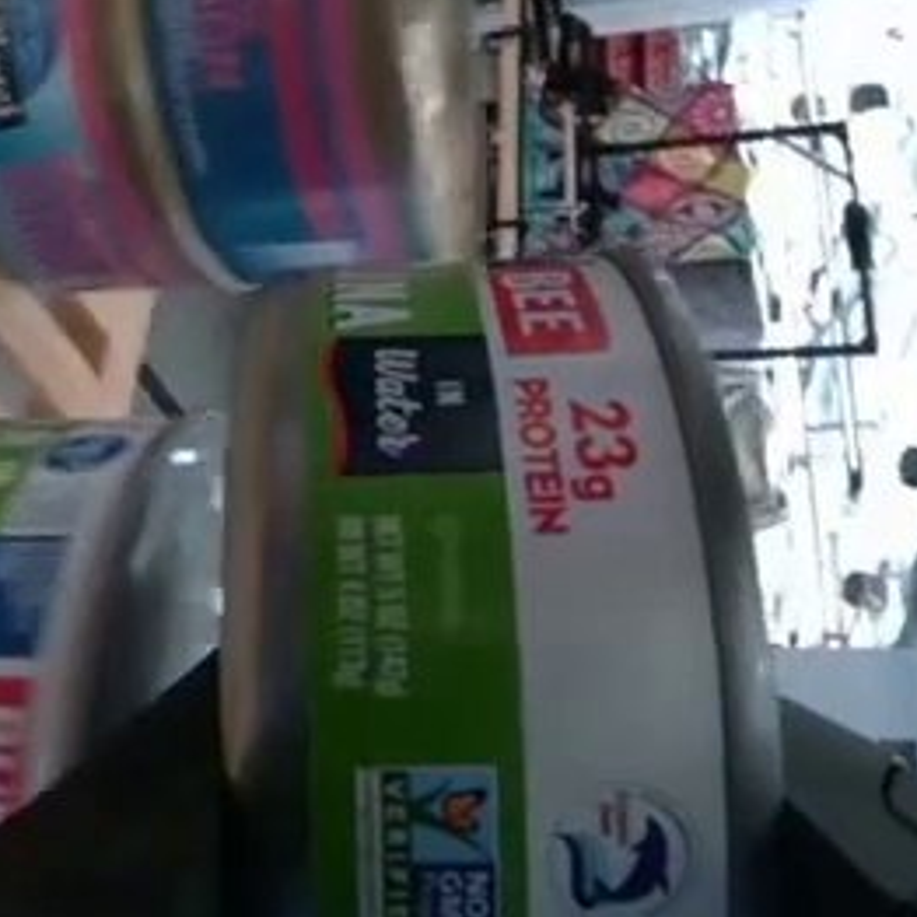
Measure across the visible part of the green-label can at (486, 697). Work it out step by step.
Actual span ~ 3.4 cm
Endpoints: (225, 715), (763, 679)
Apparent span = sqrt((763 - 225)**2 + (715 - 679)**2) = 539 px
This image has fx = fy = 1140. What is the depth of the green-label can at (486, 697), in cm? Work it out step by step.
Depth = focal length * actual span / apparent span = 1140 * 3.4 / 539 = 7.2 cm
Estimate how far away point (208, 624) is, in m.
0.121
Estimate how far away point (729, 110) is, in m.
3.628
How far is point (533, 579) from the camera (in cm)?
7.3
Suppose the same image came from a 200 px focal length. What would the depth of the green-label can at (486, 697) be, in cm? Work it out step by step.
Depth = focal length * actual span / apparent span = 200 * 3.4 / 539 = 1.3 cm
